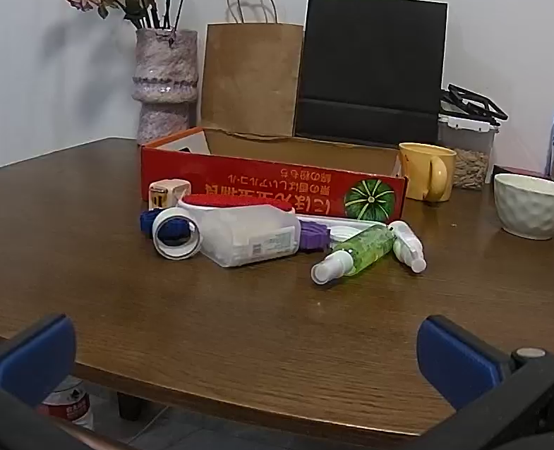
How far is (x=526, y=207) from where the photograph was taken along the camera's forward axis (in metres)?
0.633

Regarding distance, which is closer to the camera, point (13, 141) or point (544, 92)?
point (544, 92)

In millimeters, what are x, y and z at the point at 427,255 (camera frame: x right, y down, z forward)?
(166, 35, 566)

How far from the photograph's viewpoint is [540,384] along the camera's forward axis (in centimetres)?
7.8

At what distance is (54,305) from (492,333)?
0.352 metres

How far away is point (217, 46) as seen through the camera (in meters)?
1.025

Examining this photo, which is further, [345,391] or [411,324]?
[411,324]

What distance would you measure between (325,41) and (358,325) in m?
0.651

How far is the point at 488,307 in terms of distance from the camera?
0.446m

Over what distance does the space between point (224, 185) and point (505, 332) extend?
1.241ft

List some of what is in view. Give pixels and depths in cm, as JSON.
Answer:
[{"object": "yellow mug", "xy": [426, 172], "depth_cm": 78.4}, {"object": "box", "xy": [272, 183], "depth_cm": 63.2}, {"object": "dimpled white bowl", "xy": [533, 204], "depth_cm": 62.6}]

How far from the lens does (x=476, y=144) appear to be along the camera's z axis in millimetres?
897

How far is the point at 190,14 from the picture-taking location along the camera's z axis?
41.69 inches

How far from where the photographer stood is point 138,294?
423 mm

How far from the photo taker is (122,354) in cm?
33.6

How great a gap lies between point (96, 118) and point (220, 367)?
99.5cm

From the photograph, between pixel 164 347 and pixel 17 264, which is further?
pixel 17 264

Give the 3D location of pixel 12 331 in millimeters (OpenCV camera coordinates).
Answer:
(-188, 79, 338)
